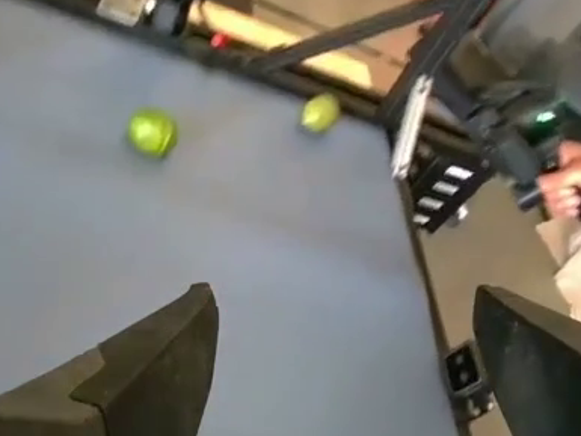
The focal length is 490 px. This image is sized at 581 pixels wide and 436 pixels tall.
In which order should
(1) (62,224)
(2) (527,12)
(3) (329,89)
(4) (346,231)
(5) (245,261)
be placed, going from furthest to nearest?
(2) (527,12), (3) (329,89), (4) (346,231), (5) (245,261), (1) (62,224)

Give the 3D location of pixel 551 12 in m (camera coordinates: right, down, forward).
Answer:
(1.129, -0.888, 2.070)

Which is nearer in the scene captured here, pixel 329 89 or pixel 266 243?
pixel 266 243

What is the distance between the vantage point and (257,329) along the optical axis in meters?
0.453

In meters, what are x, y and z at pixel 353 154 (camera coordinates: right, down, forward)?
(0.091, -0.091, 0.700)

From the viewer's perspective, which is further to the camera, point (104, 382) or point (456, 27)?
point (456, 27)

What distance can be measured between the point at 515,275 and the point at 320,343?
2044 millimetres

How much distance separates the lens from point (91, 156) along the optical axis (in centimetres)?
50.0

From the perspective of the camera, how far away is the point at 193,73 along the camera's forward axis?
2.170ft

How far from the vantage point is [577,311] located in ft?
7.513

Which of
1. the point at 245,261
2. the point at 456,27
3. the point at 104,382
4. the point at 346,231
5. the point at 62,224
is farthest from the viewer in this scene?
the point at 456,27

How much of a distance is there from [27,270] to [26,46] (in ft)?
0.988

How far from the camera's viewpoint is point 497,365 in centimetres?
9.3

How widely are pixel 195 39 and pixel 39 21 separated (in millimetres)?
194

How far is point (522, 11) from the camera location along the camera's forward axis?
2.150 metres

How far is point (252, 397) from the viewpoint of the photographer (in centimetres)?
41.0

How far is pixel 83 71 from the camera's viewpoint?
0.573 meters

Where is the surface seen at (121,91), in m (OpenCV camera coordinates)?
(-0.199, -0.149, 0.580)

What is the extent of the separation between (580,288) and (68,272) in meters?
2.504

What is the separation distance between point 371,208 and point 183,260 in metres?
0.274

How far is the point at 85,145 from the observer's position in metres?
0.505

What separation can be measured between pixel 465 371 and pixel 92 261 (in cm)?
37.0

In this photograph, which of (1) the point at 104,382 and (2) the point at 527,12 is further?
(2) the point at 527,12
